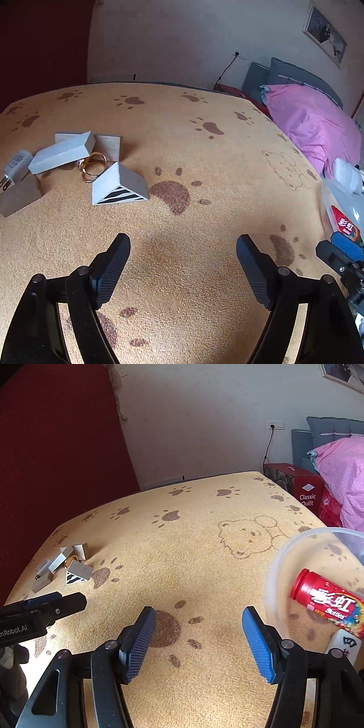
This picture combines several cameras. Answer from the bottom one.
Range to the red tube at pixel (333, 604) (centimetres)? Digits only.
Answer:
10.5
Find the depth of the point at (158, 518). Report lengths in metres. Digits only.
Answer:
0.360
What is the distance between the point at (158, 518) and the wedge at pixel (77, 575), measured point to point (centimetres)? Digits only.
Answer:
19.1
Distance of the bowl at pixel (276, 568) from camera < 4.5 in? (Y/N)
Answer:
N
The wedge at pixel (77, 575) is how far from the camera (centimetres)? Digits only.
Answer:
25.4
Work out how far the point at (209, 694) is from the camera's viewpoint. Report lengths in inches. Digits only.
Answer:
4.1
